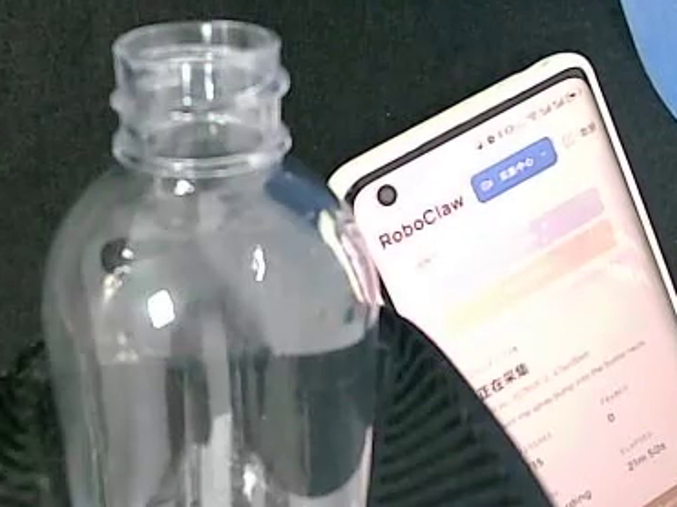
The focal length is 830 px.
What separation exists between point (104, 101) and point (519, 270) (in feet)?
0.355

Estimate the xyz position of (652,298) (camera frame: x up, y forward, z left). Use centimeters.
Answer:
(-1.1, 22.5, -8.1)

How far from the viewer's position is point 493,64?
205 mm

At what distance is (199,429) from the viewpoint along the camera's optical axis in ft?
0.377

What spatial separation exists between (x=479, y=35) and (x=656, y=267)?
0.252 ft

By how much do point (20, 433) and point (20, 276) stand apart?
8.0 centimetres

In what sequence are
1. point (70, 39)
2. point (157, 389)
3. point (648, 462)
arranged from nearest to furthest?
point (157, 389) → point (70, 39) → point (648, 462)

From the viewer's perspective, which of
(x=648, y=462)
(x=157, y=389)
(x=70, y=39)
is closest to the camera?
(x=157, y=389)

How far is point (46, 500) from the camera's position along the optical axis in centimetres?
9.6

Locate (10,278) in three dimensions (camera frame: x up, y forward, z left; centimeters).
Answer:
(-0.5, 17.7, 7.2)

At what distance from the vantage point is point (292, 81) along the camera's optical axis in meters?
0.190

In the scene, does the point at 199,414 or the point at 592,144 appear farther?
the point at 592,144

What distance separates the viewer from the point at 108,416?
11.4 centimetres

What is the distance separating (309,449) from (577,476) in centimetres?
12.8

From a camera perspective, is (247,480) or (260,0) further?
(260,0)

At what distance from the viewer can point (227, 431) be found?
0.116m

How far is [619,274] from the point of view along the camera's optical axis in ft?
0.725

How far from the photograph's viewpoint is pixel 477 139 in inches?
8.02

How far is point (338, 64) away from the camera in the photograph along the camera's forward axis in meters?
0.193

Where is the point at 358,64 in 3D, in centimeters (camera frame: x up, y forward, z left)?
(4.4, 19.5, -0.5)

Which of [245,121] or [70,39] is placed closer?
[245,121]

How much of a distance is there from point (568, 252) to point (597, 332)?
0.076 feet

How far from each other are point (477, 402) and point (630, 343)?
0.418ft
